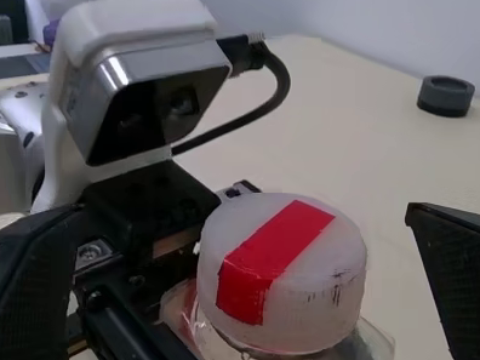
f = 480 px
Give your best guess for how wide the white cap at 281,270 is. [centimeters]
about 3.7 centimeters
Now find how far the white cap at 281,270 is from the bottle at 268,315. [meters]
about 0.010 meters
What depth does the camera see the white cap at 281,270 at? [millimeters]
about 97 millimeters
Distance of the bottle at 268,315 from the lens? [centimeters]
about 9.9 centimeters
